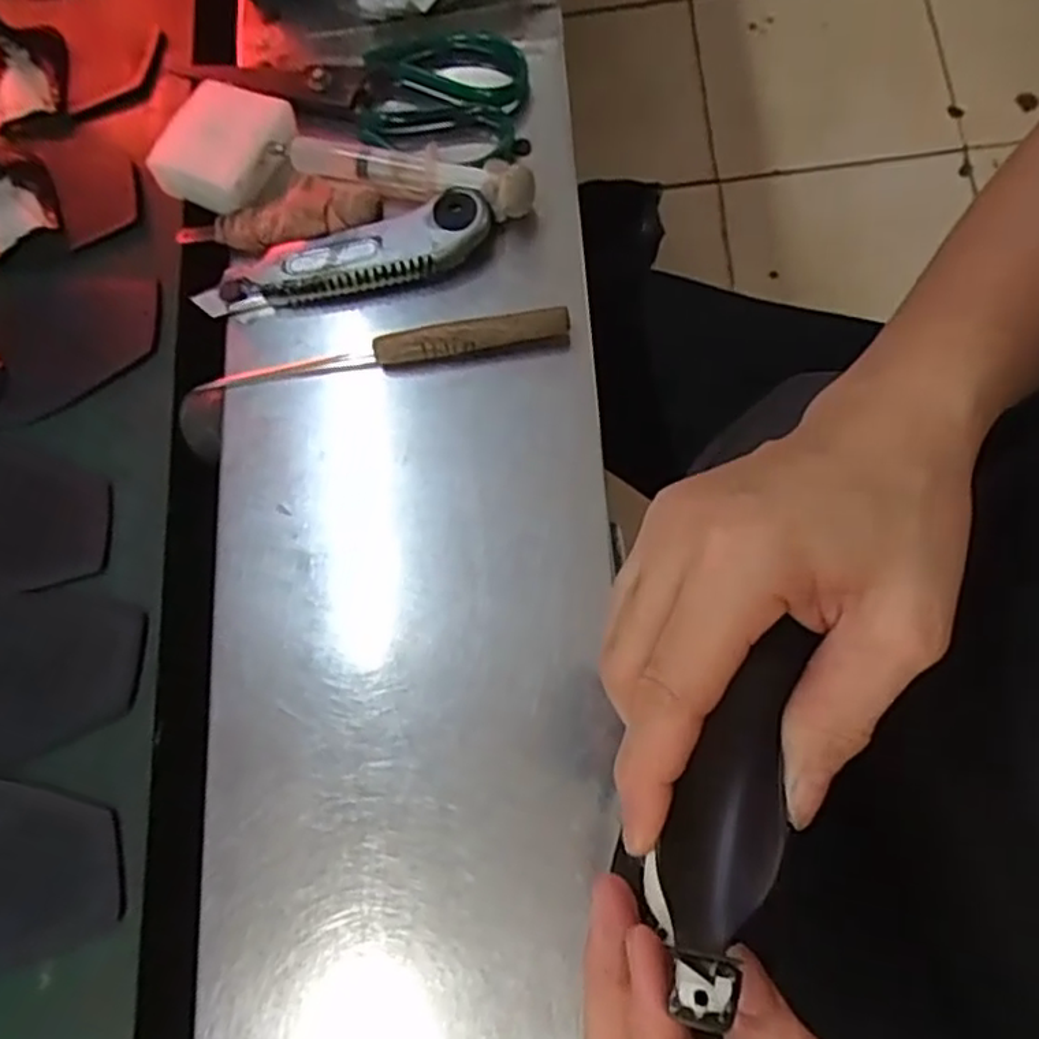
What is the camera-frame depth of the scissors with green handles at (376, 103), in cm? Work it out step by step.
Opposite edges: (178, 74), (529, 74)
Real size across the view ≈ 20.6 cm
Size in the image = 529 − 178 = 351 px
Focal length ≈ 810 px
Distance = focal length × real size ÷ size in the image = 810 × 20.6 ÷ 351 = 47.5 cm
